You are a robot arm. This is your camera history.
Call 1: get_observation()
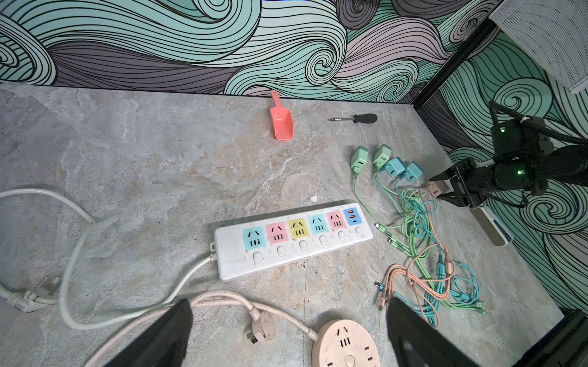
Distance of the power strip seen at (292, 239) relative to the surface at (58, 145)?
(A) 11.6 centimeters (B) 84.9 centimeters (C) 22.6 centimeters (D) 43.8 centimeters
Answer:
(D)
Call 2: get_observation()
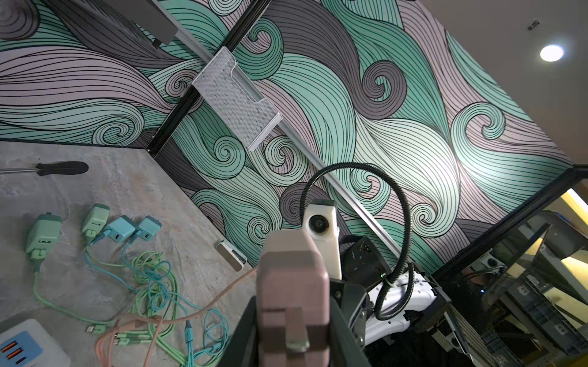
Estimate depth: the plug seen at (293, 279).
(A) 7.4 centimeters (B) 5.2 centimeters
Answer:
(A)
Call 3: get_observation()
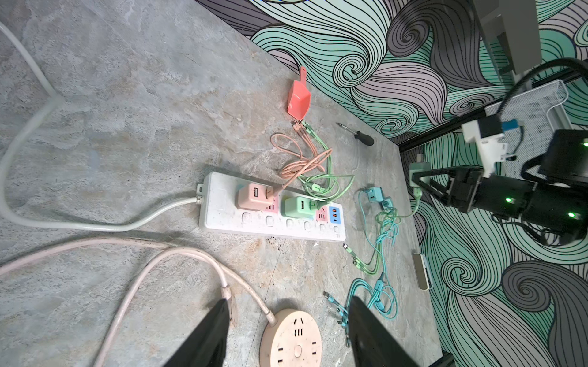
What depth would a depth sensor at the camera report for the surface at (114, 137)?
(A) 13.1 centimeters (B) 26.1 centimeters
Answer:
(B)
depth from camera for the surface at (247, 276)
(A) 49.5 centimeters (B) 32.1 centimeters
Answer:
(B)
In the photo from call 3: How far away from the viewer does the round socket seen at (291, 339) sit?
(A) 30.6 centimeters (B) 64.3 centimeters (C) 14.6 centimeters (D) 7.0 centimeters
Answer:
(A)
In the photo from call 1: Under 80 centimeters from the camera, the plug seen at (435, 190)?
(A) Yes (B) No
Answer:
(A)
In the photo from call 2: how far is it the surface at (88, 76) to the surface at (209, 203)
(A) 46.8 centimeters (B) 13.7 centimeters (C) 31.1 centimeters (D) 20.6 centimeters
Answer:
(A)
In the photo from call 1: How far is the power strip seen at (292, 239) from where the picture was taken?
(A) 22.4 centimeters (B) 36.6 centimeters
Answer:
(B)
